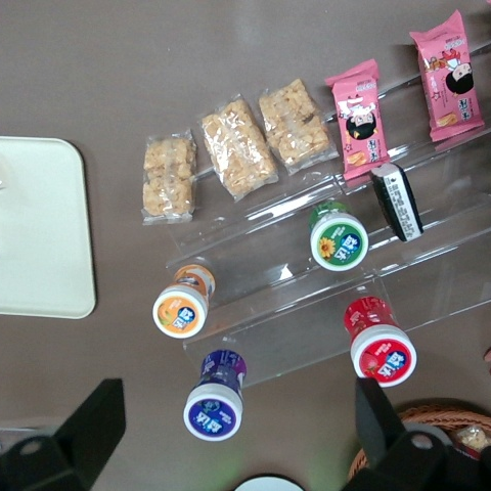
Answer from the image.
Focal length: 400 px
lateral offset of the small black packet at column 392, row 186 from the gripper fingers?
My estimate is 13.1 cm right.
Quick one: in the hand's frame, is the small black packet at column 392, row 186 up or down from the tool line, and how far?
It's 8.1 cm up in the gripper's frame.
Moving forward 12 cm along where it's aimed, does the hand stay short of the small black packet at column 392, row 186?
Yep
